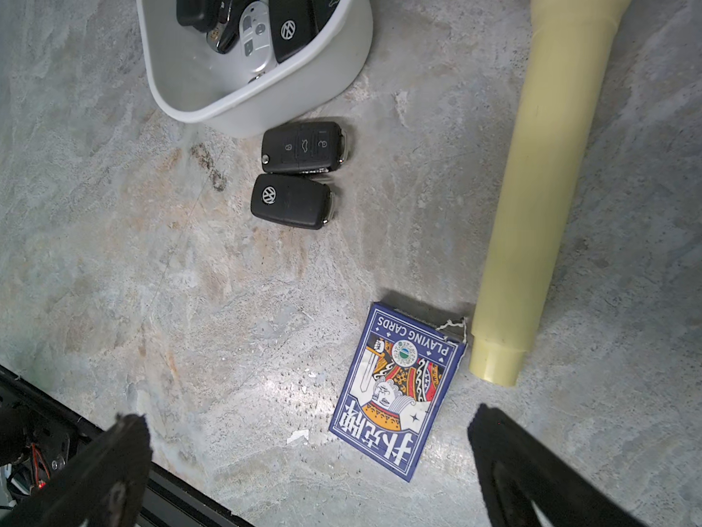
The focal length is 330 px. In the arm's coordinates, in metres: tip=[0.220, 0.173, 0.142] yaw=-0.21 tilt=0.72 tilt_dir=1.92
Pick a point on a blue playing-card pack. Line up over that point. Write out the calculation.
Blue playing-card pack: pixel (395, 392)
Going straight down, the gripper lands at: (391, 399)
Offset right in the image ≈ 0.002 m
Offset up in the image ≈ 0.005 m
Image right, in the arm's axes = (cos(yaw), sin(yaw)) = (cos(-0.21), sin(-0.21)) = (0.978, -0.208)
Image up, in the arm's axes = (-sin(yaw), cos(yaw)) = (0.208, 0.978)
Move = offset right × image right + offset up × image up = 0.002 × (0.978, -0.208) + 0.005 × (0.208, 0.978) = (0.003, 0.004) m
Goal = tip + move = (0.220, 0.173) + (0.003, 0.004) = (0.223, 0.177) m
Length of the move = √(0.003² + 0.004²) = 0.005 m
Lined up already (within 0.02 m)? 0.005 < 0.02, so yes
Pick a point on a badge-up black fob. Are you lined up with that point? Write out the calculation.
Badge-up black fob: pixel (291, 200)
Going straight down, the gripper lands at: (391, 399)
Offset right in the image ≈ -0.071 m
Offset up in the image ≈ 0.132 m
Image right, in the arm's axes = (cos(yaw), sin(yaw)) = (cos(-0.21), sin(-0.21)) = (0.978, -0.208)
Image up, in the arm's axes = (-sin(yaw), cos(yaw)) = (0.208, 0.978)
Move = offset right × image right + offset up × image up = -0.071 × (0.978, -0.208) + 0.132 × (0.208, 0.978) = (-0.042, 0.144) m
Goal = tip + move = (0.220, 0.173) + (-0.042, 0.144) = (0.178, 0.317) m
Length of the move = √((-0.042)² + 0.144²) = 0.150 m
Lined up (within 0.02 m)? 0.150 ≥ 0.02, so no
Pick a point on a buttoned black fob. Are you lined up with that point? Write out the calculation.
Buttoned black fob: pixel (302, 147)
Going straight down, the gripper lands at: (391, 399)
Offset right in the image ≈ -0.060 m
Offset up in the image ≈ 0.167 m
Image right, in the arm's axes = (cos(yaw), sin(yaw)) = (cos(-0.21), sin(-0.21)) = (0.978, -0.208)
Image up, in the arm's axes = (-sin(yaw), cos(yaw)) = (0.208, 0.978)
Move = offset right × image right + offset up × image up = -0.060 × (0.978, -0.208) + 0.167 × (0.208, 0.978) = (-0.024, 0.176) m
Goal = tip + move = (0.220, 0.173) + (-0.024, 0.176) = (0.196, 0.349) m
Length of the move = √((-0.024)² + 0.176²) = 0.178 m
Lined up (within 0.02 m)? 0.178 ≥ 0.02, so no
